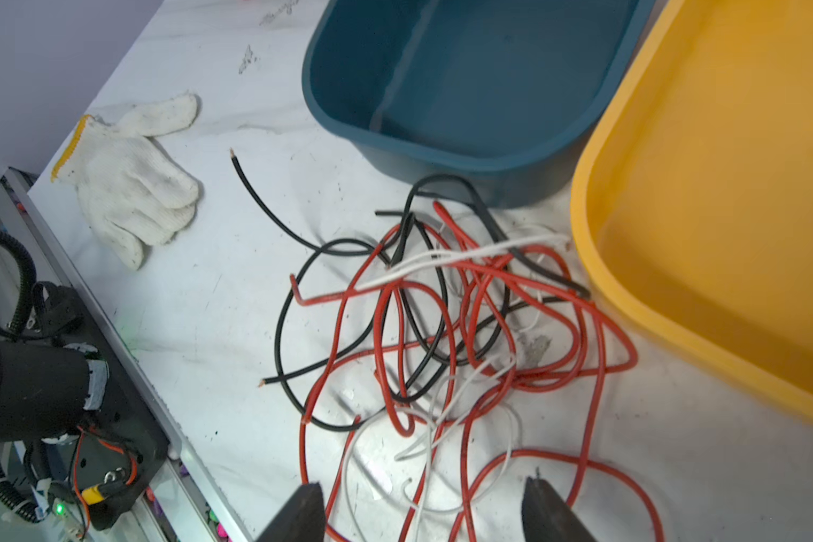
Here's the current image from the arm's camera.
- In the camera image, does the white glove at (134, 191) fail to be on the gripper's left?
(A) yes (B) no
- B
- After the wrist spins the camera 180 degrees about its viewing axis, where does the white glove at (134, 191) appear, right or left?
(A) right (B) left
- A
